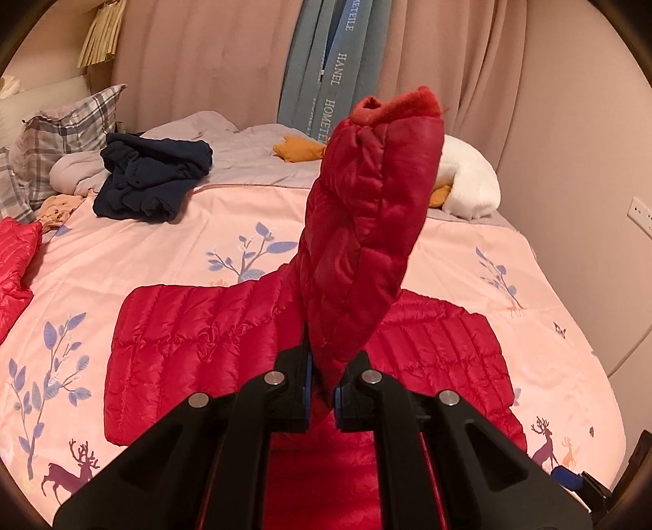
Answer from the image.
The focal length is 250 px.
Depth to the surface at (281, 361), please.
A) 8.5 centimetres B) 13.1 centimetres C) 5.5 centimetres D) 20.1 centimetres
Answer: A
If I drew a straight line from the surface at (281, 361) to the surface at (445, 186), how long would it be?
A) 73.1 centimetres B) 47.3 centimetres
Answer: A
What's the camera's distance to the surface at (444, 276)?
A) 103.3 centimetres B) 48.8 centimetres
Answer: B
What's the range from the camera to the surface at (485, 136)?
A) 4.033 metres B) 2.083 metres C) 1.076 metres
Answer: C
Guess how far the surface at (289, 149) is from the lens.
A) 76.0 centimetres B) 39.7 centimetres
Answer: A
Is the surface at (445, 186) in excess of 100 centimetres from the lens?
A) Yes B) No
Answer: B
